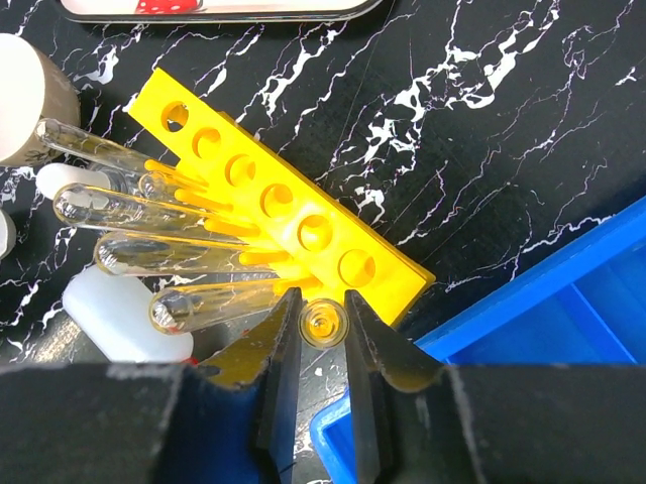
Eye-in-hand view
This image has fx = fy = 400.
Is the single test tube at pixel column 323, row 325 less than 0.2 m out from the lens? Yes.
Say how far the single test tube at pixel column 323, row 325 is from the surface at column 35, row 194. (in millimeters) ~420 mm
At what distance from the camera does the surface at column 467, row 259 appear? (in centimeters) Looks like 30 cm.
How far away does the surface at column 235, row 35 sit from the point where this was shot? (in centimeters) Close to 36 cm.
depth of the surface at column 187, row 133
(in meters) Its depth is about 0.26 m.
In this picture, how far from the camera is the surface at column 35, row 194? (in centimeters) I'd estimate 41 cm.
